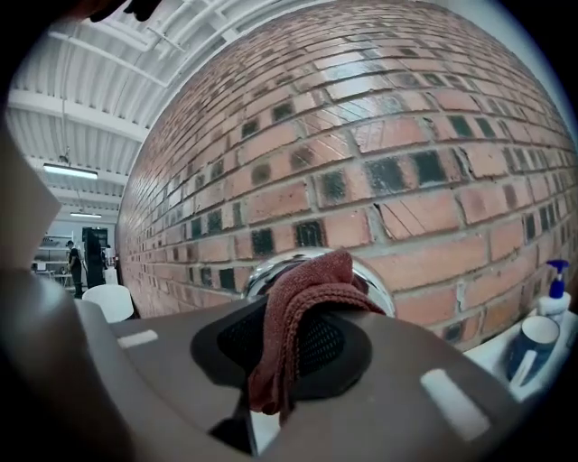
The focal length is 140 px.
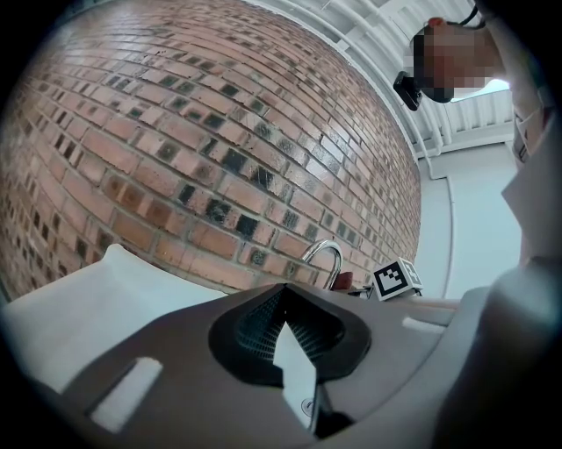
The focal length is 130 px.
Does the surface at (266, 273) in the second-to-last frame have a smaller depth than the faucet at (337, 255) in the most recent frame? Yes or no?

Yes

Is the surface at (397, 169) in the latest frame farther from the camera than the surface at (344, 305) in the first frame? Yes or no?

Yes

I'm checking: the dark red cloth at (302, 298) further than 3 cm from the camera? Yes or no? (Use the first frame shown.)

Yes

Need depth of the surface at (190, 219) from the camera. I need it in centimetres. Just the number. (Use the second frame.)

24.7

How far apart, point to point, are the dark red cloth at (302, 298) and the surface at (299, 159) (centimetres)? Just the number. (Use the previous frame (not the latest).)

19.5

